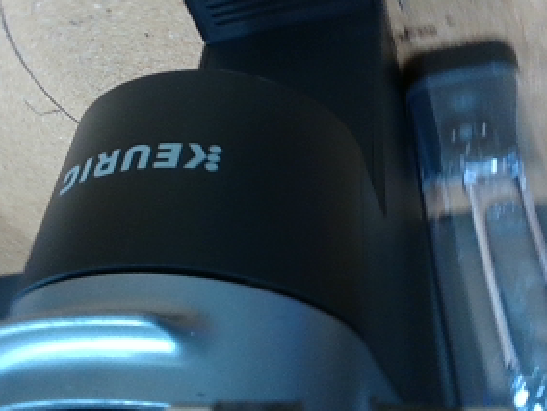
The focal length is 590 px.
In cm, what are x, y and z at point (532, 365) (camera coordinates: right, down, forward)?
(10.0, 6.2, 23.1)

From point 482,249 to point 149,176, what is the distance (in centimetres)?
16.4

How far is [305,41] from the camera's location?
36.1cm

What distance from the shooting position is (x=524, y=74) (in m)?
0.432

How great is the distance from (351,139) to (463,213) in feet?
0.486

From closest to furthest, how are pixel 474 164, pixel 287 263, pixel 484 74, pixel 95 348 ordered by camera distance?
pixel 95 348, pixel 287 263, pixel 474 164, pixel 484 74

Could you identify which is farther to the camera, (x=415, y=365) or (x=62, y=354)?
(x=415, y=365)

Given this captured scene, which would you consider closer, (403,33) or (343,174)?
(343,174)

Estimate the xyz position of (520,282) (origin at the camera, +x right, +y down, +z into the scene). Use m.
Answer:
(0.105, 0.033, 0.252)

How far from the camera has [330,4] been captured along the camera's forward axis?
1.192 feet

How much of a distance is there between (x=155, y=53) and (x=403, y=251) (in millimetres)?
265

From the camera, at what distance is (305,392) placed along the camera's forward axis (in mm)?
151

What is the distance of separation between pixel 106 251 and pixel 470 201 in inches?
7.39

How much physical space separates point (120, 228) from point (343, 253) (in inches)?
2.69

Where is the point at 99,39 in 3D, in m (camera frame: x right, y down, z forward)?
(-0.130, -0.124, 0.441)

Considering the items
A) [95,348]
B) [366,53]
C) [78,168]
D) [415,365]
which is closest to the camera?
[95,348]

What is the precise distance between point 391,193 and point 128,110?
0.140m

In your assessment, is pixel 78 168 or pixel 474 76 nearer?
pixel 78 168

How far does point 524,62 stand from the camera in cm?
42.4

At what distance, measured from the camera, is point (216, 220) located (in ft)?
0.536

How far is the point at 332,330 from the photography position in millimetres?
165

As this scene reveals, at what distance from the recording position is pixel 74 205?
17.8cm

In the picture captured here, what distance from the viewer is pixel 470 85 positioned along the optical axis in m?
0.395
